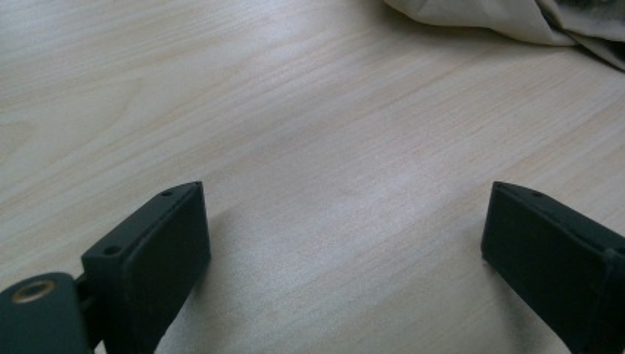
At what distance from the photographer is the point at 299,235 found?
4.11 inches

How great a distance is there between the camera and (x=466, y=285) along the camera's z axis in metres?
0.10

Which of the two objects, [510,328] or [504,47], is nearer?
[510,328]

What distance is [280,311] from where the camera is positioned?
0.308 ft

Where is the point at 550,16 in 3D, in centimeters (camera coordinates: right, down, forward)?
(11.2, -7.5, 14.8)

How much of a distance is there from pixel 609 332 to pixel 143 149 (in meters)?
0.14

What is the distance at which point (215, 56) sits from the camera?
0.14 meters

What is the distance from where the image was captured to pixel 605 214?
107 mm

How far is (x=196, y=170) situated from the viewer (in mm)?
115

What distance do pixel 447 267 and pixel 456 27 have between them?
11.7cm

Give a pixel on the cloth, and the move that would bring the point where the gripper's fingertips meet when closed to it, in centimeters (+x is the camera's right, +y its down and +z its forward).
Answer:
(515,22), offset (8.1, -7.6, 3.0)

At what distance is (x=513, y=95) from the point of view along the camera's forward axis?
133 mm

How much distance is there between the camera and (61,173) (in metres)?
0.11

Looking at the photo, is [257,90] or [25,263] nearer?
[25,263]

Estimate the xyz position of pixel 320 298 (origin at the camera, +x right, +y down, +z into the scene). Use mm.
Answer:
(3, 37, 96)

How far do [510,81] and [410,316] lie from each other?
0.11m

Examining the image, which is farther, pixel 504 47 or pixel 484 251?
pixel 504 47

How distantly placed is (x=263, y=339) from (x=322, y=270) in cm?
2.6
